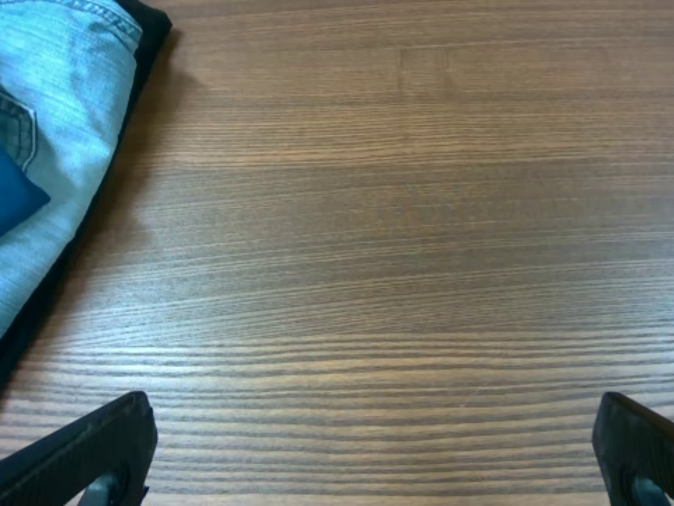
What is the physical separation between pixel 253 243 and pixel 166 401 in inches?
4.23

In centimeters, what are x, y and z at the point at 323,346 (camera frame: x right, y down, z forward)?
(-0.8, 5.8, 28.4)

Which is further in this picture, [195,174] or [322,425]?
[195,174]

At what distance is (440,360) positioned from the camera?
27.8 centimetres

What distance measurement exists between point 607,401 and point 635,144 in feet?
1.012

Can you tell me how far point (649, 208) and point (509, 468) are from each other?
0.205 m

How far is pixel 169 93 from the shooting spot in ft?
1.129

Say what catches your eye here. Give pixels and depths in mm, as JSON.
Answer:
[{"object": "shorts", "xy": [55, 155], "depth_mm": 281}]

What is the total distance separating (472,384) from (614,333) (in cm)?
10.1

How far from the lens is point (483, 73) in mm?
343

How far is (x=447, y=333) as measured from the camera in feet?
0.928

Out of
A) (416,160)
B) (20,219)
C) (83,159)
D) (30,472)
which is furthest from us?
(416,160)

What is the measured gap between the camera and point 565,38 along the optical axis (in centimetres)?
35.2

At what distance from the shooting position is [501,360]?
0.277 m

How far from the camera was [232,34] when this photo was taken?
36.0 centimetres

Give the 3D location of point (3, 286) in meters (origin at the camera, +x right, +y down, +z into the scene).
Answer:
(-0.177, 0.018, 0.260)

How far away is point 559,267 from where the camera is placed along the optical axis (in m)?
0.294
